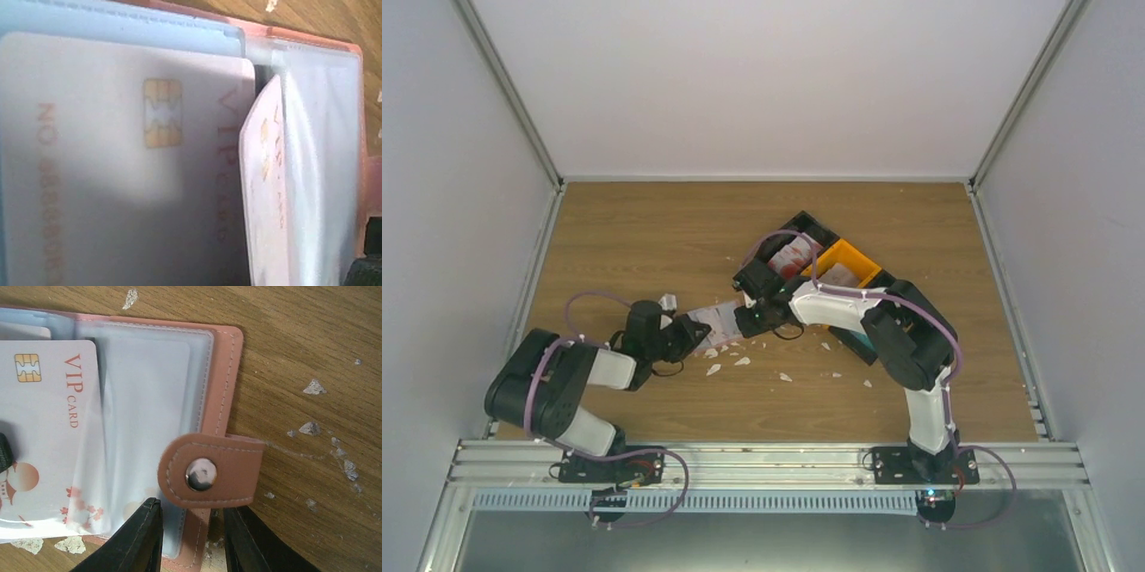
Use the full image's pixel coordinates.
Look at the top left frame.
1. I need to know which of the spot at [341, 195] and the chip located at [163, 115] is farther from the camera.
the spot at [341, 195]
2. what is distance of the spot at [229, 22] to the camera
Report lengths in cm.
about 11 cm
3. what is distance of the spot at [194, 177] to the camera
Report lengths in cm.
about 9 cm
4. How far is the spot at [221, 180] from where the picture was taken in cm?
about 10 cm
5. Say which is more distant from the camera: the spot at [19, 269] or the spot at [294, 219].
the spot at [294, 219]
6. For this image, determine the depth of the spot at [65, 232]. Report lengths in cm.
about 7 cm
